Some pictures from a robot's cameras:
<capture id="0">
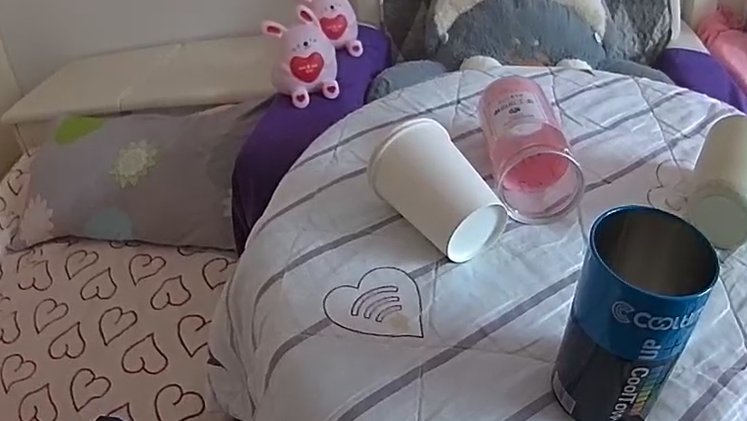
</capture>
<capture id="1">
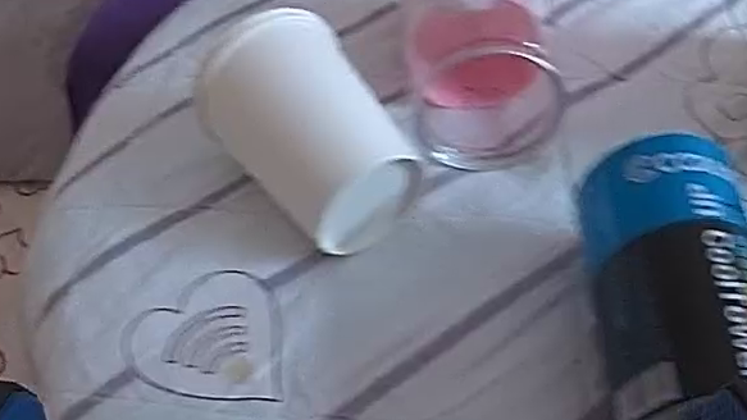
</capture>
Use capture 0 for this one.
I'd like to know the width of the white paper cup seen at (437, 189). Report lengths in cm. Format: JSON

{"answer_cm": 6.1}

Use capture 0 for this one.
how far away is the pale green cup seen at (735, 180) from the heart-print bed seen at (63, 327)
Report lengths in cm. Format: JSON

{"answer_cm": 108.7}

